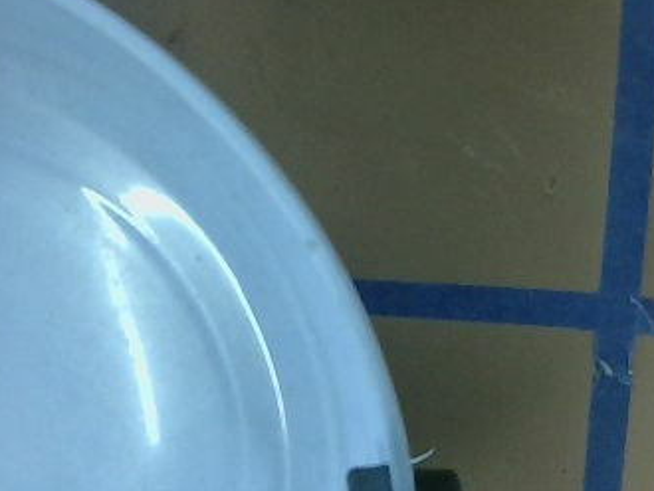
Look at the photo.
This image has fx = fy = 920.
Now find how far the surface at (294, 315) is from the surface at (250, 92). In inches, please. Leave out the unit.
3.4
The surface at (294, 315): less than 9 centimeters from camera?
no
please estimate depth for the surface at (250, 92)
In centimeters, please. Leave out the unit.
22.9
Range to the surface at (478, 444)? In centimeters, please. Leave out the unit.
24.8
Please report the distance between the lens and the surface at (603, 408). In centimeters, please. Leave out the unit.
24.0
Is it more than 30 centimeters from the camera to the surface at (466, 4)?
no
